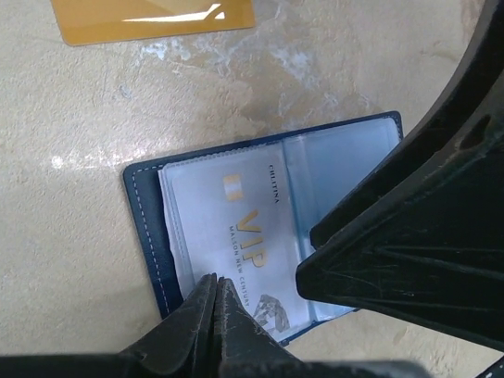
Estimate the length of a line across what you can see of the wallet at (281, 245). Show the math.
Actual size ≈ 9.9 cm
Edge pixels: (260, 138), (299, 335)
Apparent size = √((299 − 260)² + (335 − 138)²) = 201 px
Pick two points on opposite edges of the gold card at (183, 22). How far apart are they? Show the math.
Actual size ≈ 8.4 cm
Edge pixels: (58, 22), (254, 22)
Apparent size = 254 − 58 = 196 px
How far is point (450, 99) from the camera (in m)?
0.125
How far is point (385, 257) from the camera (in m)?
0.116
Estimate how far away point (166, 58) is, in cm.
15.2
